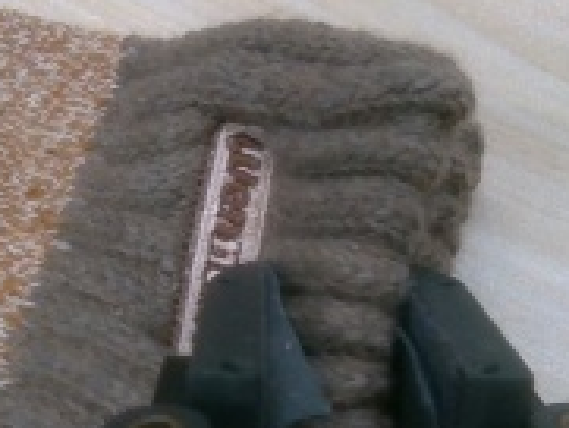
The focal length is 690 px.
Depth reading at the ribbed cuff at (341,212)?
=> Approx. 9 centimeters.
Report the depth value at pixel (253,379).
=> Approx. 7 centimeters.
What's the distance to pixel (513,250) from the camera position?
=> Approx. 13 centimeters.
